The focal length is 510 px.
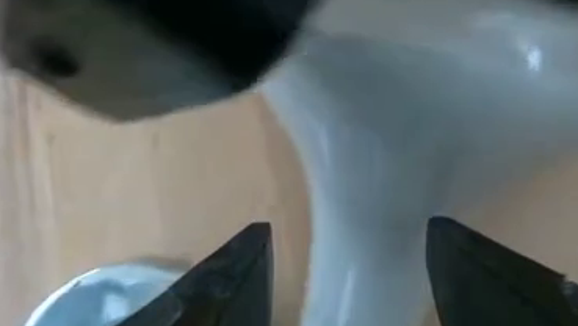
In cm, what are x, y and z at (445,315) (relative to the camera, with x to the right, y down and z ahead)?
(3.0, 2.9, 9.5)

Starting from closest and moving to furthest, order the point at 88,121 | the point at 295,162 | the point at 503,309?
the point at 503,309 < the point at 295,162 < the point at 88,121

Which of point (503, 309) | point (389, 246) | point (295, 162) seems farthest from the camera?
point (295, 162)

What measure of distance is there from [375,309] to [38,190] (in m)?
0.144

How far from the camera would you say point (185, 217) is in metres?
0.188

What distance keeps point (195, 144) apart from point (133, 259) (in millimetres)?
48

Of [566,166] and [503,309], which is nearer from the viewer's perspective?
[503,309]

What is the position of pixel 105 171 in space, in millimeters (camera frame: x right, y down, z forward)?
(-71, 3, 201)

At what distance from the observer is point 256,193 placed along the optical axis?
182mm

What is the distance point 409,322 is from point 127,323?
0.105 metres

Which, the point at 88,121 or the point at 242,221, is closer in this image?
the point at 242,221

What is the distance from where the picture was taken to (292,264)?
174 mm

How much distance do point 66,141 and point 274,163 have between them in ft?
0.294

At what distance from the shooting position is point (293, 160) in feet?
0.588

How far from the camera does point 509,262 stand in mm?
79

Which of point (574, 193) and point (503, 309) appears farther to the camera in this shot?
point (574, 193)

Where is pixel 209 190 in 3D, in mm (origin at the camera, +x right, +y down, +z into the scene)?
(-29, 10, 187)

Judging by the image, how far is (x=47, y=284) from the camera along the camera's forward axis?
0.199 meters

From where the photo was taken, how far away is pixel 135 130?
0.657ft

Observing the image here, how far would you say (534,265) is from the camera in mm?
78

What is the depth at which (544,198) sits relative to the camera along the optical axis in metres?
0.156

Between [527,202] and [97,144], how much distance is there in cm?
15.9

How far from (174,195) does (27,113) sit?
3.13 inches
